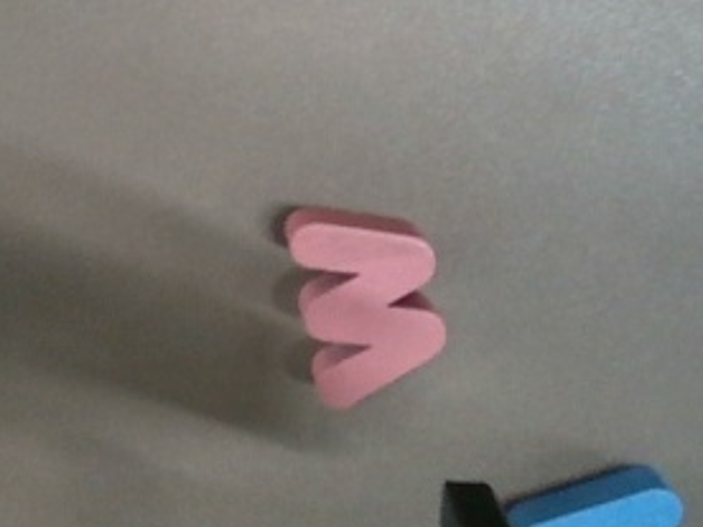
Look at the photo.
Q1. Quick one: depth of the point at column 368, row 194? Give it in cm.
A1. 17.2

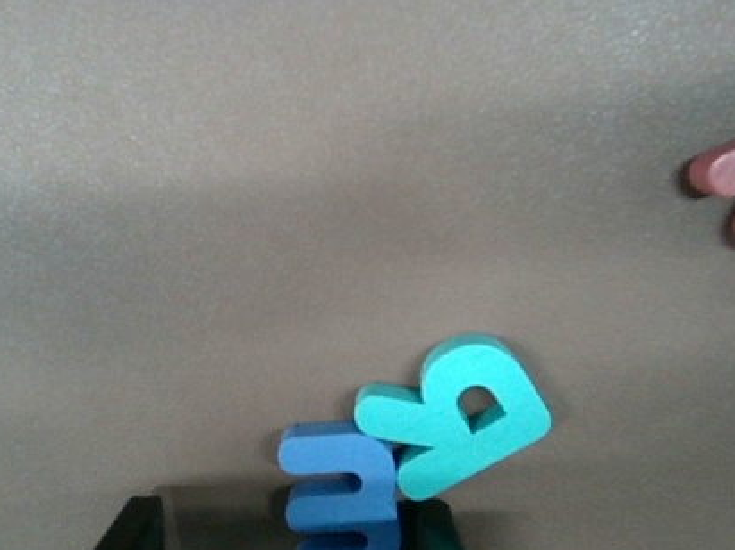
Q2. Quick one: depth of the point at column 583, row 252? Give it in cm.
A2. 14.0

